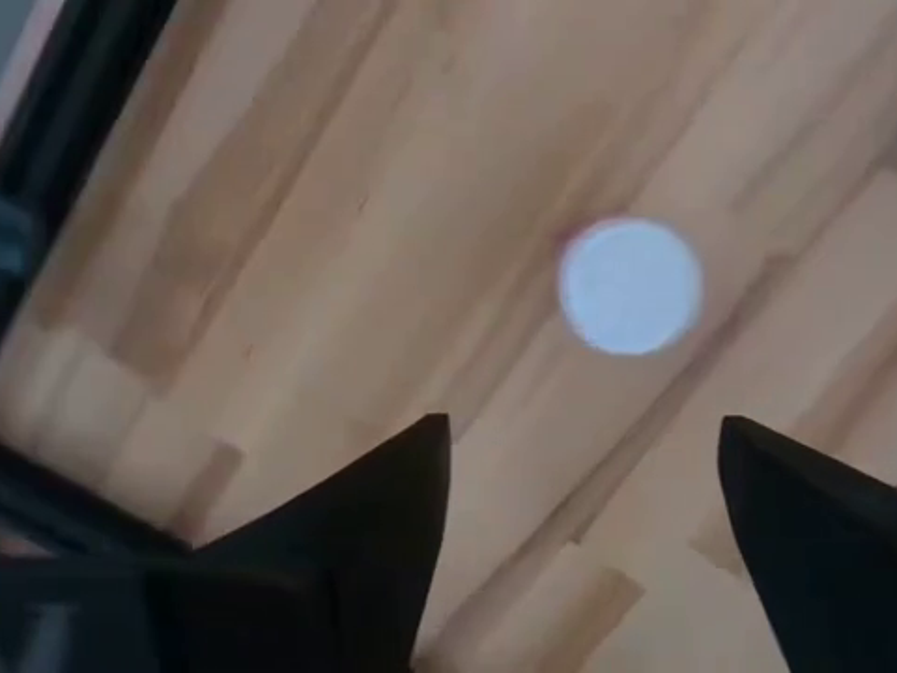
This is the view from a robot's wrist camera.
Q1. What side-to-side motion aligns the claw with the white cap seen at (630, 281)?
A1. 1.5 cm right

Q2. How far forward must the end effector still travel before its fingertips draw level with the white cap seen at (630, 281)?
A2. 6.7 cm

